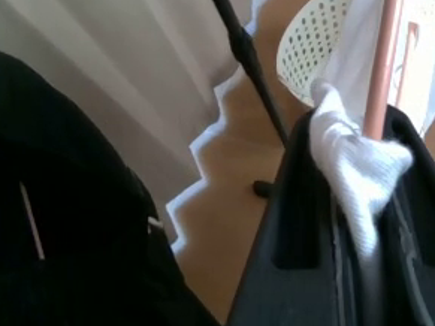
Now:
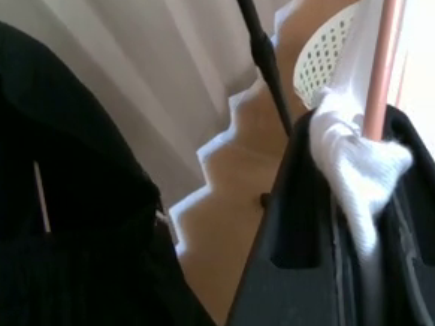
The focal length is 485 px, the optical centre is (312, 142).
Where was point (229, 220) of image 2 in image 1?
[224, 211]
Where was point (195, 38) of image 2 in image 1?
[173, 31]
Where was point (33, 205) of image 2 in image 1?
[24, 228]
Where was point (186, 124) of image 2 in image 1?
[172, 119]
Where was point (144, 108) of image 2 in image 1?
[128, 107]
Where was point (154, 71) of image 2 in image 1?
[135, 69]
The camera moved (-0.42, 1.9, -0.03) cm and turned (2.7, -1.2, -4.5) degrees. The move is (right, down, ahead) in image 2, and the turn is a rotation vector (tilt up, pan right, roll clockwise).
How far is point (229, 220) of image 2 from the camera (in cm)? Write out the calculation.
In image 1: (224, 211)
Lens distortion: small
With the camera's turn undone = (224, 211) rotated by (-2.7, 1.2, 4.5) degrees = (228, 227)
Disparity in y = 227 - 220 = 7 px, too small to triangulate
Depth ~ 136.1 cm
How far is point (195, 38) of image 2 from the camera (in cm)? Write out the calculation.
In image 1: (173, 31)
Lens distortion: small
With the camera's turn undone = (173, 31) rotated by (-2.7, 1.2, 4.5) degrees = (193, 45)
Disparity in y = 45 - 38 = 7 px, too small to triangulate
Depth ~ 114.7 cm
